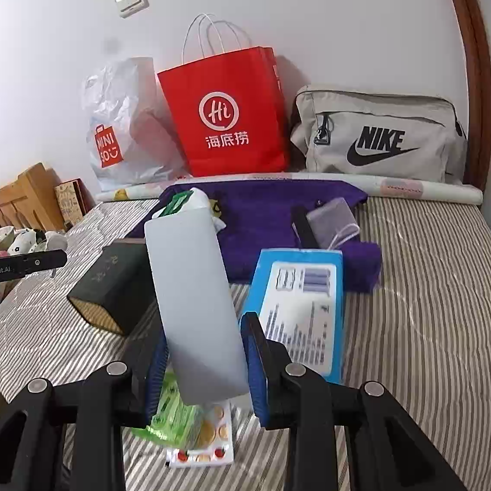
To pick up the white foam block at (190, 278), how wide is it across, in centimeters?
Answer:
3.1 centimeters
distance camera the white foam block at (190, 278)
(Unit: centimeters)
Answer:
10.9 centimeters
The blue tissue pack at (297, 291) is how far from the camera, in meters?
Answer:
0.223 meters
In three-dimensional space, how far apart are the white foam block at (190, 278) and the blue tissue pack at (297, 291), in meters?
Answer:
0.146 meters
